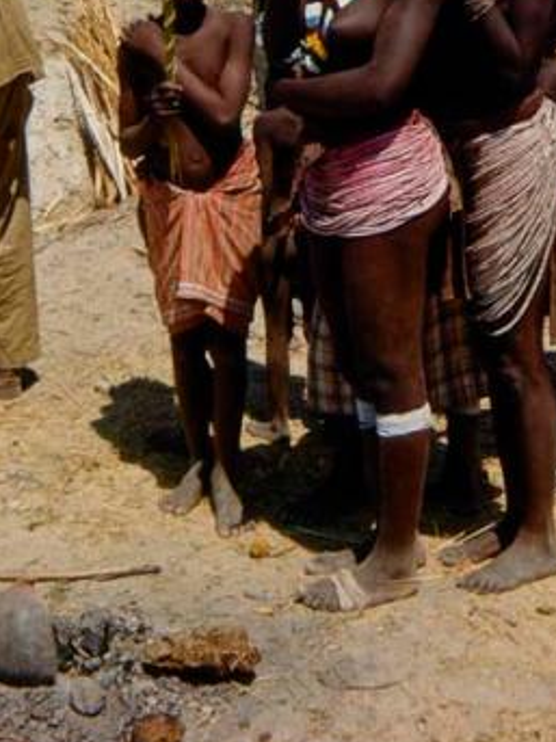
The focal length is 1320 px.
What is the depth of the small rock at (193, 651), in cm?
331.1
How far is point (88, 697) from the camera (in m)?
3.262
